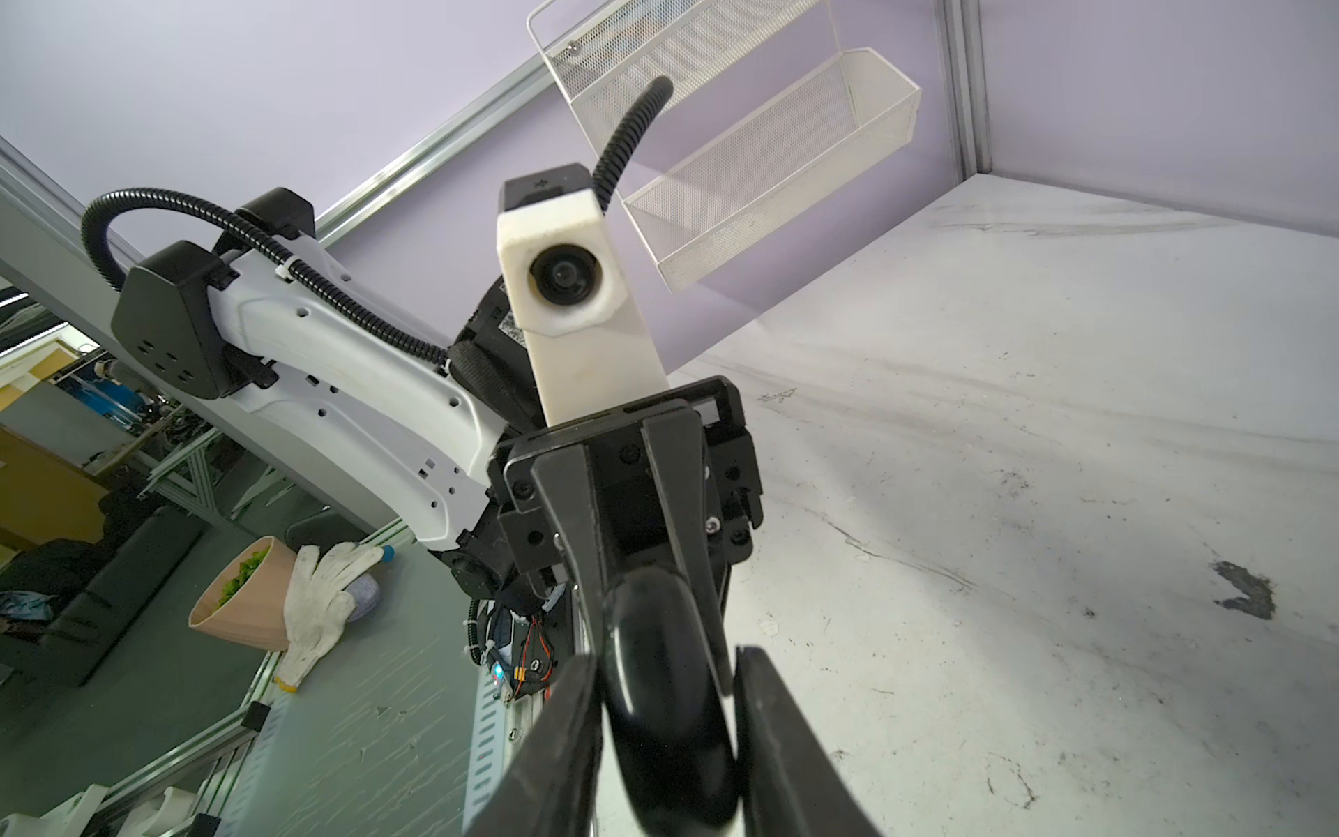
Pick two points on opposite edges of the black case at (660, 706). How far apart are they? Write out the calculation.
Physical span: about 1.8 cm
Opposite edges: (609, 720), (716, 692)
Span in pixels = sqrt((716 - 609)^2 + (720 - 692)^2) = 111 px
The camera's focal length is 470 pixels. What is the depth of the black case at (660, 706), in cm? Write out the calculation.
Depth = focal length * physical span / span in pixels = 470 * 1.8 / 111 = 7.6 cm
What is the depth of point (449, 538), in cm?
41.3
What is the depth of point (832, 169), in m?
0.525
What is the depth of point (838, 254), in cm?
72.8
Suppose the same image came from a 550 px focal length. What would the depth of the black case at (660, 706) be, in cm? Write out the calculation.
Depth = focal length * physical span / span in pixels = 550 * 1.8 / 111 = 8.9 cm
